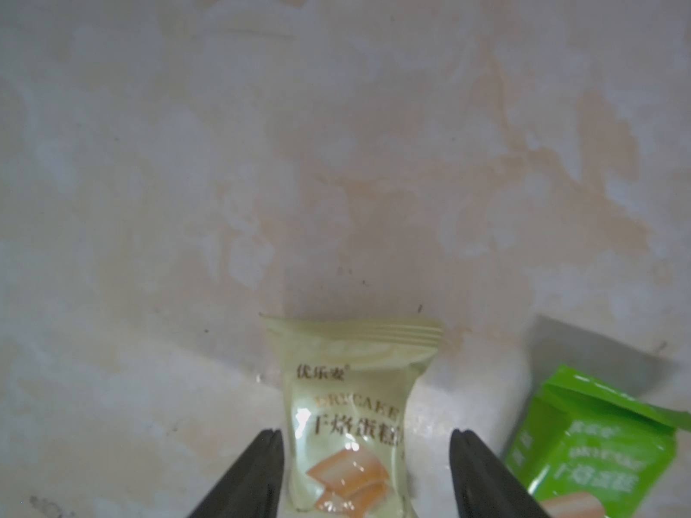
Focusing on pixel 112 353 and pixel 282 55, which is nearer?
pixel 282 55

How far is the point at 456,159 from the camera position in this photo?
0.282ft

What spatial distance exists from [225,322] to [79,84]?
0.257ft

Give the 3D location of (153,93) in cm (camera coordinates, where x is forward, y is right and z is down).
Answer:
(8.8, -5.6, -4.5)

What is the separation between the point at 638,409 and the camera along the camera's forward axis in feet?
0.298

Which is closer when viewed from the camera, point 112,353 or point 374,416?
point 374,416

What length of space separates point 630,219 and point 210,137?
0.426 ft

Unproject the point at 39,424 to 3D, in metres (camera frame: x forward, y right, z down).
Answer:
(0.117, -0.122, 0.062)

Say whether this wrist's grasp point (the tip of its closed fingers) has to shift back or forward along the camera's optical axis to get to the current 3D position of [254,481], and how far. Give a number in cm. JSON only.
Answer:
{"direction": "back", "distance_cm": 2.4}

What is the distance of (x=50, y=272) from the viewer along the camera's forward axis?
0.336 ft

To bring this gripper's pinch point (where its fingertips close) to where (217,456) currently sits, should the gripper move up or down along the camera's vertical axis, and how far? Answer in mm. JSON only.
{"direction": "down", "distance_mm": 21}

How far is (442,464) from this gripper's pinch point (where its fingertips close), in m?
0.045

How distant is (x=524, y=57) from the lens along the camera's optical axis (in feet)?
0.259

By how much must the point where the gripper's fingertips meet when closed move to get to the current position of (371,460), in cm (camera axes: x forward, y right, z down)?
(-0.6, 0.5, 0.5)

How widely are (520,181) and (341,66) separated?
0.199ft

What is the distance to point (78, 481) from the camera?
0.123 m

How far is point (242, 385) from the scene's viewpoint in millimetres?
108

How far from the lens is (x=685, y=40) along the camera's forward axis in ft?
0.247

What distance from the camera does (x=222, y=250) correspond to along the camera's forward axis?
3.81 inches

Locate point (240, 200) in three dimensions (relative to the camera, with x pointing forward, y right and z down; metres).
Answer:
(0.093, -0.033, -0.017)

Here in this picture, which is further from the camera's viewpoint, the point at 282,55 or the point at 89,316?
the point at 89,316

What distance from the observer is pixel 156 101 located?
0.088m

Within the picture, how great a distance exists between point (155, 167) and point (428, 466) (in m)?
0.139
